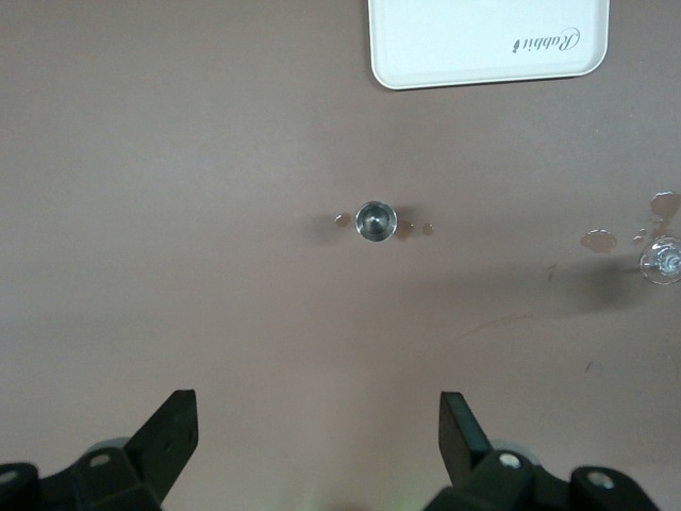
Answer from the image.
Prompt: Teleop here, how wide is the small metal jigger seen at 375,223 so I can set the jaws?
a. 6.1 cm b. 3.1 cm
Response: a

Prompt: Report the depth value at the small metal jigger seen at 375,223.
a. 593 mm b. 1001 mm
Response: a

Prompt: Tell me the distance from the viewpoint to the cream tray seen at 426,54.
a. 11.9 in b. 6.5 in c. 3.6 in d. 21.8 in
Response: d

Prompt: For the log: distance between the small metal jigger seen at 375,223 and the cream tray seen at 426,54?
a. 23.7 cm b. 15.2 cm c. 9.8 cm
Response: a

